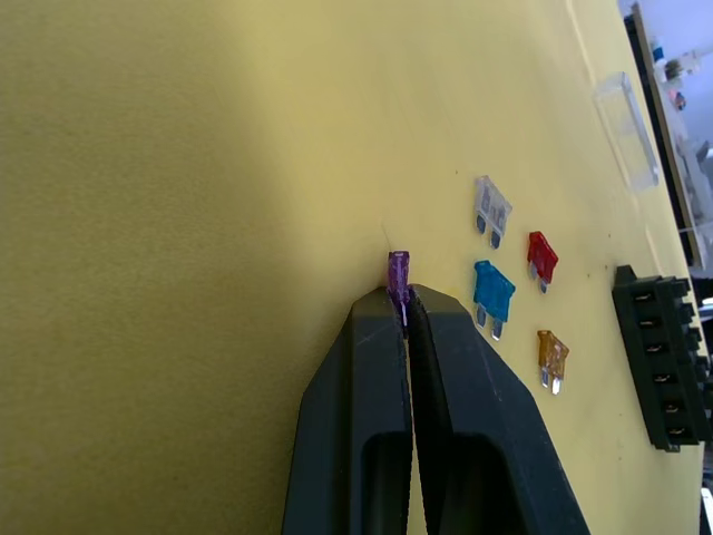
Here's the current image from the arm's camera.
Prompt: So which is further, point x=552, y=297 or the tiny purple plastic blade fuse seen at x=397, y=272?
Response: Point x=552, y=297.

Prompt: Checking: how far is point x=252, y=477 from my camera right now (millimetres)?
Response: 72mm.

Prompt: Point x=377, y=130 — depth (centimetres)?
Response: 11cm.

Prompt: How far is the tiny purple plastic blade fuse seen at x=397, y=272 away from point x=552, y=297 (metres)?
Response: 0.12m.

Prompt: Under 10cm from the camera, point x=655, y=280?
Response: No.

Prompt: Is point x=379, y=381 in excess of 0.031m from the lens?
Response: Yes.

